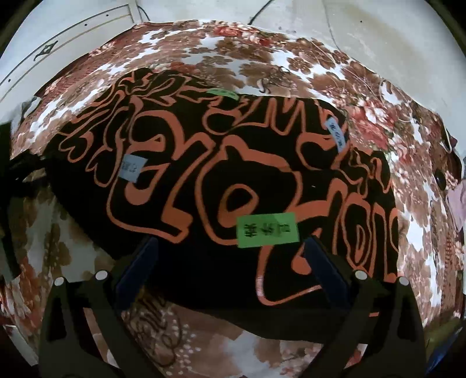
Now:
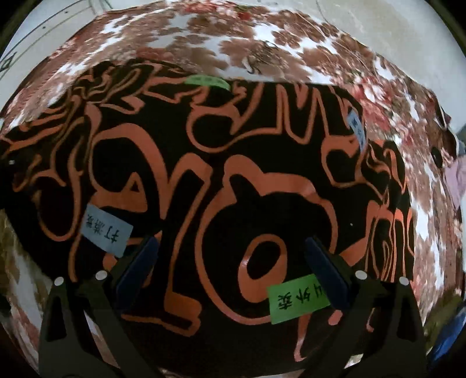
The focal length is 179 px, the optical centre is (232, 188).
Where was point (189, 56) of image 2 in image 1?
[214, 74]
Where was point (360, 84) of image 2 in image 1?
[361, 106]
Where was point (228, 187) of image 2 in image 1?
[223, 151]
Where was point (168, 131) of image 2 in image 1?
[190, 119]
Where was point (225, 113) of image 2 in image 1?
[231, 114]
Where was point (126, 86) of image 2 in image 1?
[163, 89]
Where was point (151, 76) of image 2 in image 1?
[183, 85]
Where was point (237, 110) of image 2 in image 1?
[240, 112]
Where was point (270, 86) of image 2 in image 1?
[266, 98]
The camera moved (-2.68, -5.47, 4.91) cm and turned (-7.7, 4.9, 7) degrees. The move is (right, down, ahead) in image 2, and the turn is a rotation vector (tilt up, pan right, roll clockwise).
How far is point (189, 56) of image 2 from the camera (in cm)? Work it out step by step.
In image 1: (214, 74)
Lens distortion: too large to triangulate
Estimated depth ~ 27.3 cm
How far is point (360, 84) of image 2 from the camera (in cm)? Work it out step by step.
In image 1: (361, 106)
Lens distortion: too large to triangulate
Estimated depth ~ 33.1 cm
